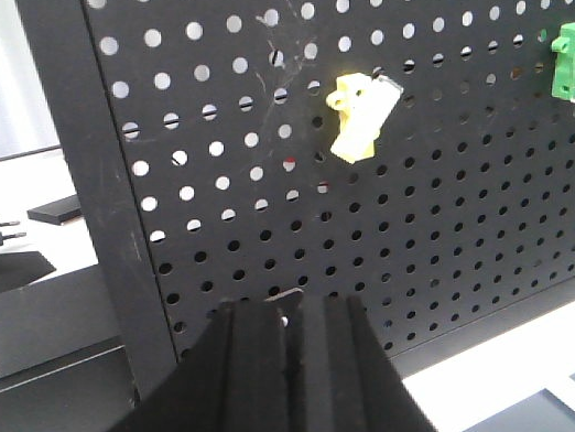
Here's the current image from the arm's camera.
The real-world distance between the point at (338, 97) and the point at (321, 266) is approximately 86mm.
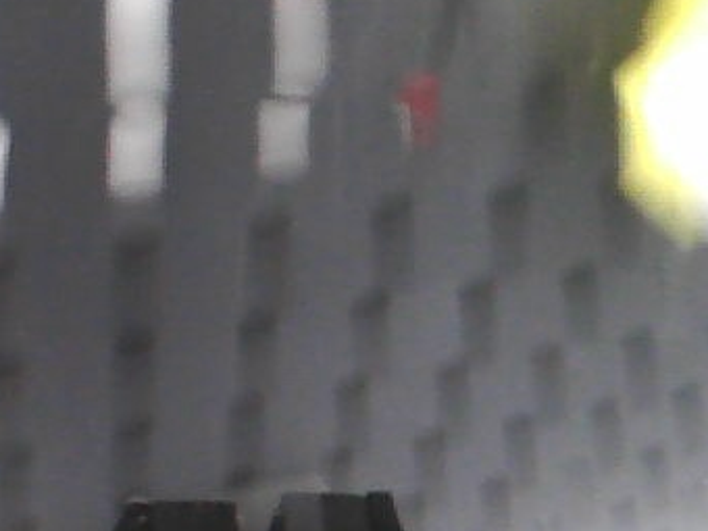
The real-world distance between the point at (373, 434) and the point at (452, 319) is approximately 24mm.
